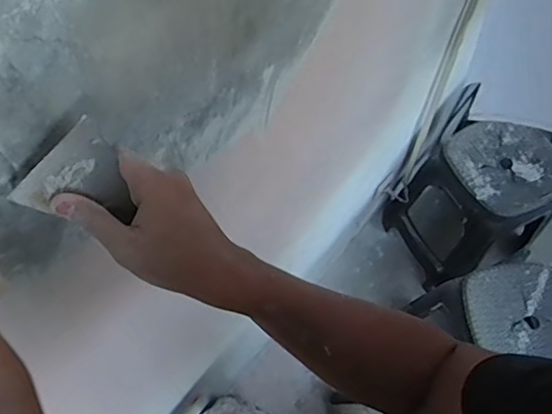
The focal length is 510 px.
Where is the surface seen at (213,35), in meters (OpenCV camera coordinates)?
(-0.052, -0.143, 0.425)

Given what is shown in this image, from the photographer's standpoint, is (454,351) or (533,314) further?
(533,314)

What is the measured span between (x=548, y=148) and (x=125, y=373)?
4.039 feet

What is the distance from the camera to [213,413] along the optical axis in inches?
42.20

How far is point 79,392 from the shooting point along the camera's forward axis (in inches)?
41.66

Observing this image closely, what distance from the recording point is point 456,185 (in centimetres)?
140.2

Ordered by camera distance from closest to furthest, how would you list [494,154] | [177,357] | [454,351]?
[454,351] < [177,357] < [494,154]

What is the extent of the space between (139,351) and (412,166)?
925 millimetres

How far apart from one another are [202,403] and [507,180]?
99.0 cm

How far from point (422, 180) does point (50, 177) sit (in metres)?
1.36

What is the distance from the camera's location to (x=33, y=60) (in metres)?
0.29

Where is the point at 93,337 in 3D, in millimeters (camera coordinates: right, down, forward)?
(-392, 280, 1079)

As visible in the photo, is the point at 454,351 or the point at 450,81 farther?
the point at 450,81

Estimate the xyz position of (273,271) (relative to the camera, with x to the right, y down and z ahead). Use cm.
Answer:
(-0.2, 5.0, 39.5)

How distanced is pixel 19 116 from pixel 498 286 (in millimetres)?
1186

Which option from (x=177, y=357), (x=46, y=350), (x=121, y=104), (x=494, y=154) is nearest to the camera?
(x=121, y=104)

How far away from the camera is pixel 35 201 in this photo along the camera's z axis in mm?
335

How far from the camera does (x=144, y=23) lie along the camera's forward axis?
1.141 feet

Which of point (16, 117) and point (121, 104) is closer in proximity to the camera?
point (16, 117)

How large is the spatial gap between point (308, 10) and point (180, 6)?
7.98 inches

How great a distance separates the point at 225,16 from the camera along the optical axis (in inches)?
16.62

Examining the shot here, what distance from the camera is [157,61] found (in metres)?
0.38

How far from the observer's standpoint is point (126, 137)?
1.341ft
